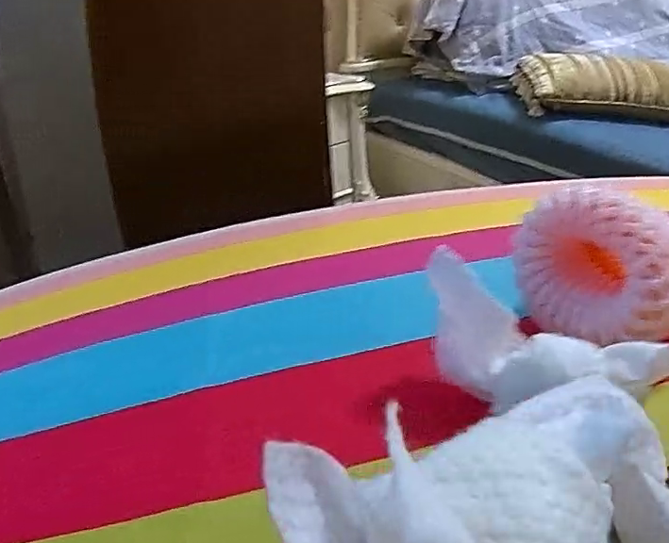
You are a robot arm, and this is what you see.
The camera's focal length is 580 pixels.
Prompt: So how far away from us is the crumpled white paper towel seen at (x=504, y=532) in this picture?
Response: Around 8.2 cm

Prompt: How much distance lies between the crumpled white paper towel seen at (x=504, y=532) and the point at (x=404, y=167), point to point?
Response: Around 170.5 cm

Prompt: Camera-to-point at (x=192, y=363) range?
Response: Around 28.0 cm

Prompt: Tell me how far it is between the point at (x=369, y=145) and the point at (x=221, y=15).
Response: Around 132.0 cm

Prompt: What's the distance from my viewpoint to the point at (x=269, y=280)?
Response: Around 34.6 cm

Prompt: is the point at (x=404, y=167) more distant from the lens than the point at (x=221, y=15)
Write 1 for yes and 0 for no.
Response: 1

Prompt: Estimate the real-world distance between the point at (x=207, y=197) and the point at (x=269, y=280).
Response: Around 38.3 cm

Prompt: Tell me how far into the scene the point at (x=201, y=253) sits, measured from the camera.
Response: Around 40.1 cm

